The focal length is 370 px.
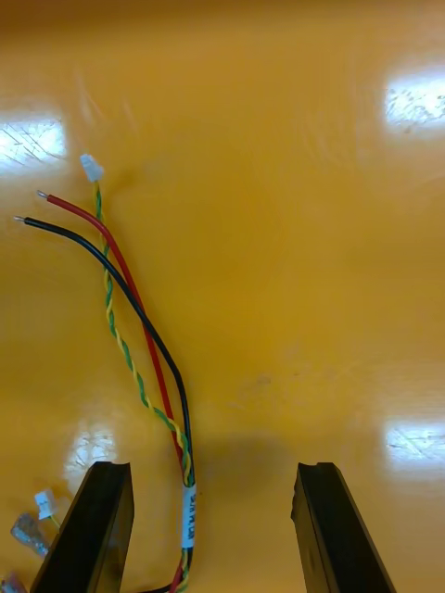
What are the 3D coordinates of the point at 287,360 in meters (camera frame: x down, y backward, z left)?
(0.020, -0.113, -0.023)

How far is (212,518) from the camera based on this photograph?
0.129m

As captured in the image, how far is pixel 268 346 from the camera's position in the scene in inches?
4.39

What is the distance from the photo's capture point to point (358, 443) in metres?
0.119

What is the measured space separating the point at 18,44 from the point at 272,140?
0.070 meters

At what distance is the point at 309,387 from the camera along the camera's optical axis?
115 mm

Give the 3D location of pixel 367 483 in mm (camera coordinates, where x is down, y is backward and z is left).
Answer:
(64, -123, -52)

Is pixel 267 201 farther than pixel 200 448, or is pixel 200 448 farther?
pixel 200 448

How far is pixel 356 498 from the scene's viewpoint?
125 mm

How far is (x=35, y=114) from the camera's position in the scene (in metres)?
0.097

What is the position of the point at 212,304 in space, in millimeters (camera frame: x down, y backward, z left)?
(2, -109, 1)

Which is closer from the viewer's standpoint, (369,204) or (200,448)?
(369,204)

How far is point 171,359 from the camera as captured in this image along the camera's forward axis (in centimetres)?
11.2

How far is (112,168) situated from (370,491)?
133mm

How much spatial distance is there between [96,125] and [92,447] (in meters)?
0.101

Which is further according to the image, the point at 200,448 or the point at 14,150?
the point at 200,448

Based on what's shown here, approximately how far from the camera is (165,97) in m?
0.095

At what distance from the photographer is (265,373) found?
0.374ft

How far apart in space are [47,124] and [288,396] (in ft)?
0.345

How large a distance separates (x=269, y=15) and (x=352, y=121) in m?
0.033

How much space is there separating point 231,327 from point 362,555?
6.2 centimetres
